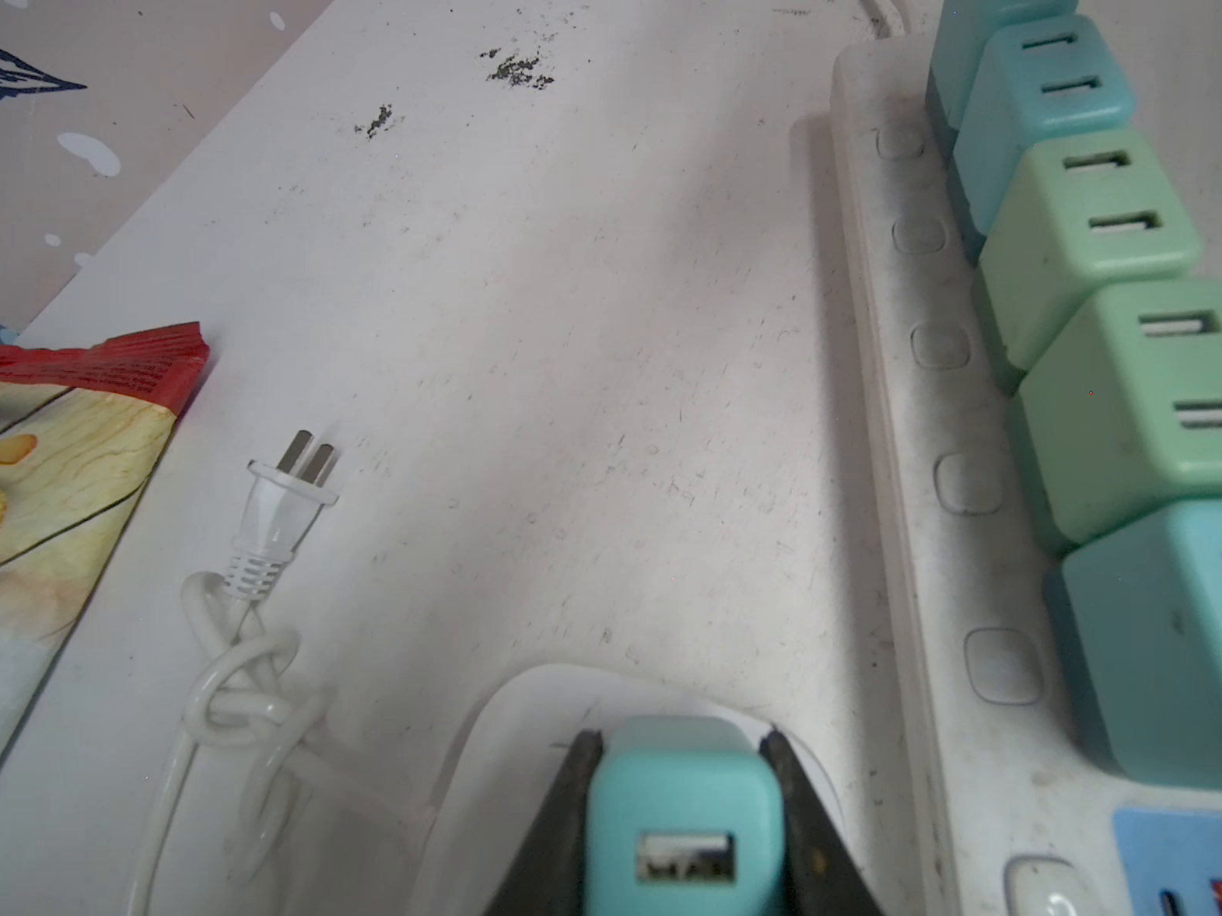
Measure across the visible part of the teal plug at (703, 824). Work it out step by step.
Real size: about 2.5 cm
Opposite edges: (586, 824), (783, 824)
Size in pixels = 783 - 586 = 197 px
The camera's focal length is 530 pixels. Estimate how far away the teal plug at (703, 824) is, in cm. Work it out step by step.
Distance = focal length * real size / size in pixels = 530 * 2.5 / 197 = 6.7 cm
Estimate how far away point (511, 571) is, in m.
0.186
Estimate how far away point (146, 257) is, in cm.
31.3
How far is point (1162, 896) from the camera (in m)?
0.101
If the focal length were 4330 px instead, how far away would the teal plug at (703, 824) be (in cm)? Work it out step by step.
Distance = focal length * real size / size in pixels = 4330 * 2.5 / 197 = 54.9 cm
